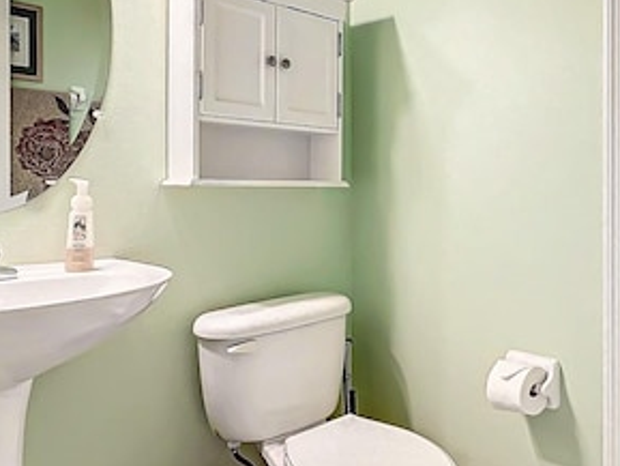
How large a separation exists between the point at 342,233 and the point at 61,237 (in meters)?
0.84

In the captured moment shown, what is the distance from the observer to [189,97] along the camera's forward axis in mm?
1503

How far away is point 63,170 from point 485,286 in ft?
3.62

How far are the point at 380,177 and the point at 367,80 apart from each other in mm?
327

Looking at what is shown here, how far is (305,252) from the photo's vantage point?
6.16ft

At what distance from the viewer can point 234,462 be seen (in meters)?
1.79

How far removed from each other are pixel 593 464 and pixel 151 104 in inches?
56.7

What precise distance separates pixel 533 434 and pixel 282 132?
114 cm

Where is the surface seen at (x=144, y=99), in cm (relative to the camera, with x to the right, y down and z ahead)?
(-40, -34, 155)

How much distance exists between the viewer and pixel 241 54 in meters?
1.56

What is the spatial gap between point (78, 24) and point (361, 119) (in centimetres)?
85

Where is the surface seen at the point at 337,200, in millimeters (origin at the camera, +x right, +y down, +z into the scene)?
(110, -113, 1949)

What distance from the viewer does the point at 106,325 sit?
1.16 metres

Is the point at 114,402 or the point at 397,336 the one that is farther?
the point at 397,336

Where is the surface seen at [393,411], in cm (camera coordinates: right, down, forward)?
(29, 58, 190)

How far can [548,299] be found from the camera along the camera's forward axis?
56.3 inches

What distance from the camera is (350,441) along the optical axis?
1.47m

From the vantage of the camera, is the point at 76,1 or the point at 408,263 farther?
the point at 408,263

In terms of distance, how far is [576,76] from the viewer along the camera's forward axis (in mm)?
1309

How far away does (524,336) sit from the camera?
4.90 ft

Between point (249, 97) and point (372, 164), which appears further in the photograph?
point (372, 164)
